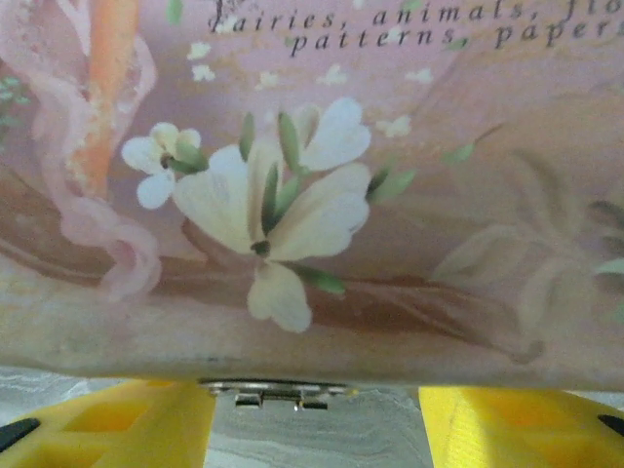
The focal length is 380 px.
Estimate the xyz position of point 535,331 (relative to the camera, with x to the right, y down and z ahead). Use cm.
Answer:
(2.7, 1.2, 4.7)

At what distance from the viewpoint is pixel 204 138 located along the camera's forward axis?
0.056 meters

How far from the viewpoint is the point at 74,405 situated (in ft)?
0.230

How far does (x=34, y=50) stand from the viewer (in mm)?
62

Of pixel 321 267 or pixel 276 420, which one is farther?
pixel 276 420

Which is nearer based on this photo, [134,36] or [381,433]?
[134,36]

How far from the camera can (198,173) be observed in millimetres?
55

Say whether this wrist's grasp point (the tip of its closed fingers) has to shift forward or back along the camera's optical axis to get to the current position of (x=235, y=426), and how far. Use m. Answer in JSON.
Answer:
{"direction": "forward", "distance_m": 0.031}

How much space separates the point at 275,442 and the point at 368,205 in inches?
4.04

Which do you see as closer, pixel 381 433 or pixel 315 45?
pixel 315 45

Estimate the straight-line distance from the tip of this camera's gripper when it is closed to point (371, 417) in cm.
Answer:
4.1

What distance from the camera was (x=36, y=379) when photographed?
134 mm

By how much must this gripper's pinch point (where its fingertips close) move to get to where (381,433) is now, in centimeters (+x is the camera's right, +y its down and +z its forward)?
(2.1, 2.8, 2.7)

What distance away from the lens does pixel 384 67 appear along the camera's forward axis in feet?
0.184

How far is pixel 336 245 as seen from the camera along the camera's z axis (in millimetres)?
51

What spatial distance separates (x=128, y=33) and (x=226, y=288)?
4.5 cm

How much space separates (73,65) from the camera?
61 millimetres

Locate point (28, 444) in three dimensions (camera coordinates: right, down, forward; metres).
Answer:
(-0.044, 0.033, 0.059)

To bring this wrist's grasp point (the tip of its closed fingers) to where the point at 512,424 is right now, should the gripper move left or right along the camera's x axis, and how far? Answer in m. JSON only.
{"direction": "right", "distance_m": 0.034}

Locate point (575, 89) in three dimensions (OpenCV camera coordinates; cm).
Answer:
(3.6, -2.0, 5.2)

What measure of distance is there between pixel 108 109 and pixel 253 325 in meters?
0.040

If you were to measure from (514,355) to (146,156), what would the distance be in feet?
0.187

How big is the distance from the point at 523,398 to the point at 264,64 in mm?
75

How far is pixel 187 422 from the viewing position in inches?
3.01

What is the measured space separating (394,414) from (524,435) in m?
0.068
